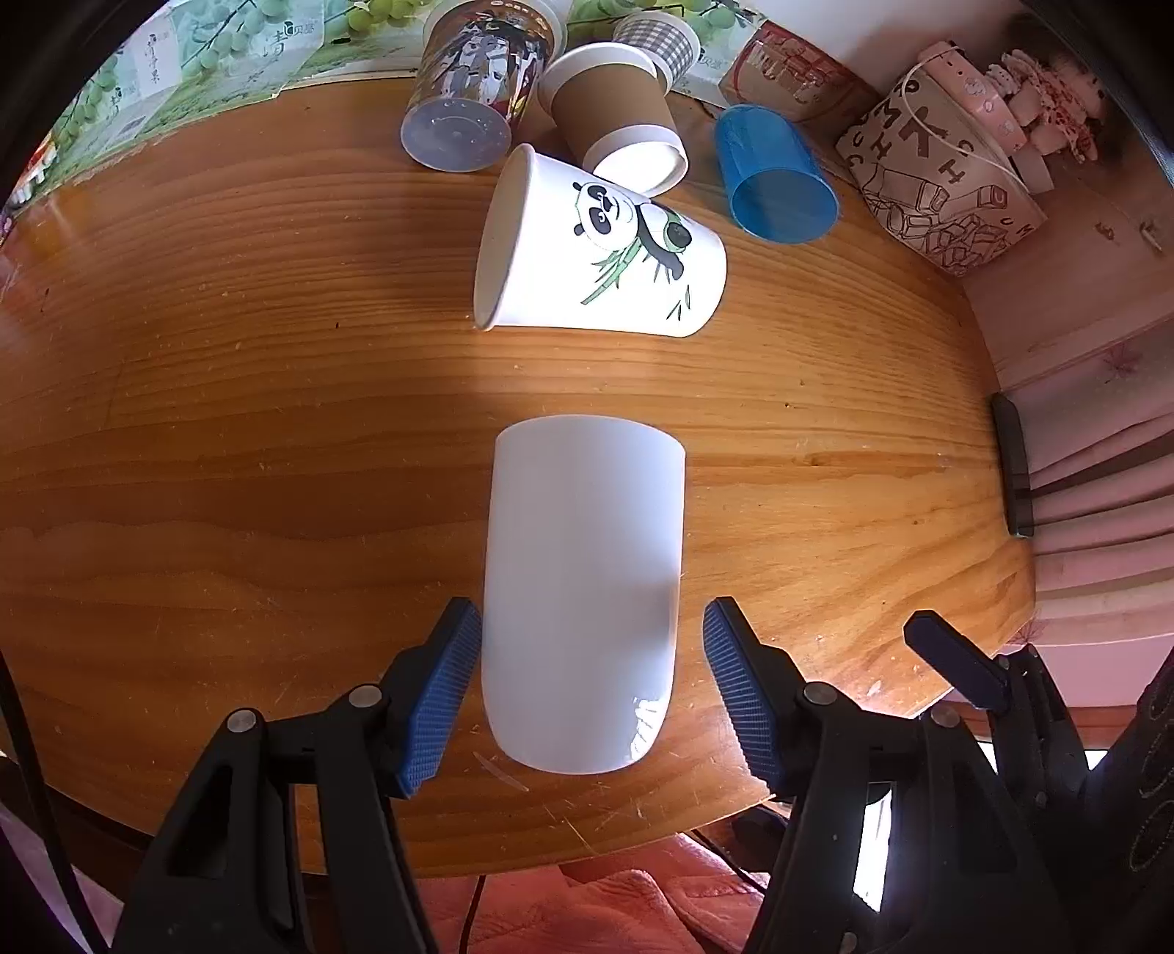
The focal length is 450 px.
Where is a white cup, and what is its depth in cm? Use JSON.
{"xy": [588, 494], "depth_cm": 10.5}
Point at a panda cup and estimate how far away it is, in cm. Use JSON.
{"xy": [577, 249], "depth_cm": 12.2}
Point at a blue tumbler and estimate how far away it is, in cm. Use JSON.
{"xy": [780, 197], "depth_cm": 22.6}
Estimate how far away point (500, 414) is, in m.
0.169
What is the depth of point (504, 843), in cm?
13.4
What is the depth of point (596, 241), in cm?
12.5
